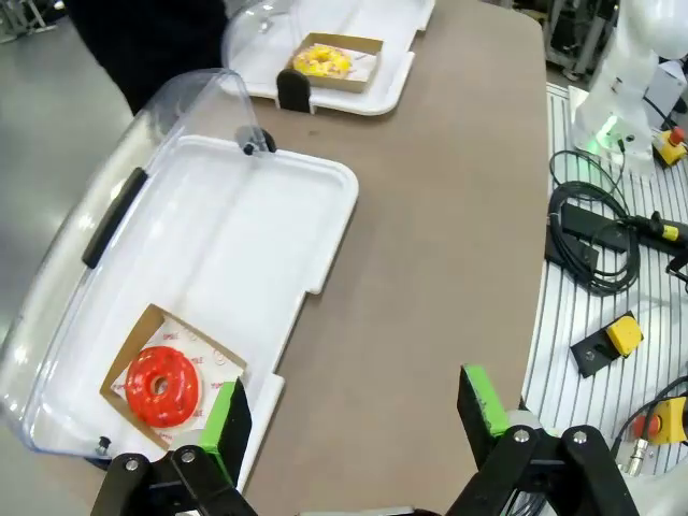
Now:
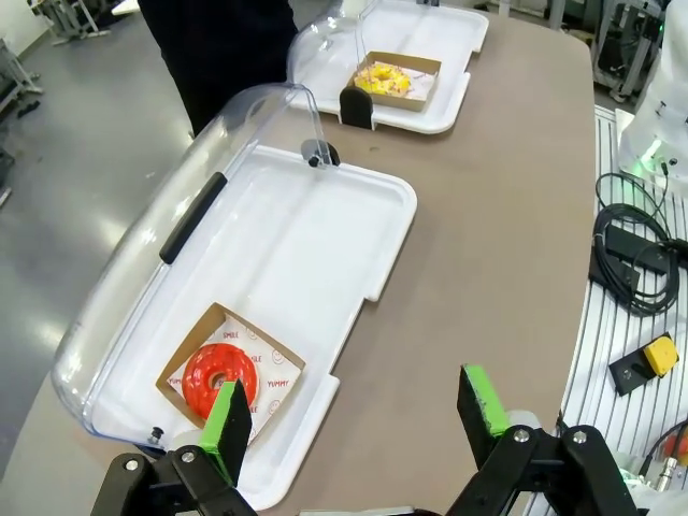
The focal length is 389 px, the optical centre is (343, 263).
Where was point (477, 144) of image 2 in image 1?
[423, 124]
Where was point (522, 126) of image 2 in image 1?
[470, 104]
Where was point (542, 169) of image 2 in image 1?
[491, 148]
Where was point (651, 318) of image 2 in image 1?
[613, 297]
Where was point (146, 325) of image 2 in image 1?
[87, 330]
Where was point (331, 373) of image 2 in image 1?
[275, 372]
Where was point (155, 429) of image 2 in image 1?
[102, 439]
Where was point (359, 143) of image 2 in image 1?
[297, 128]
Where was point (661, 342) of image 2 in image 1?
[624, 321]
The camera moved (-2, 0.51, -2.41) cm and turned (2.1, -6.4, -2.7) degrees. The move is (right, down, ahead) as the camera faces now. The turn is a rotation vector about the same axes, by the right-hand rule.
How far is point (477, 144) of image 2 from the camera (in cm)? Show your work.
In image 1: (423, 124)
Lens distortion: too large to triangulate
Depth ~ 57.8 cm
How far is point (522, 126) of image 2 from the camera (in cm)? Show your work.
In image 1: (470, 104)
Lens distortion: too large to triangulate
Depth ~ 58.9 cm
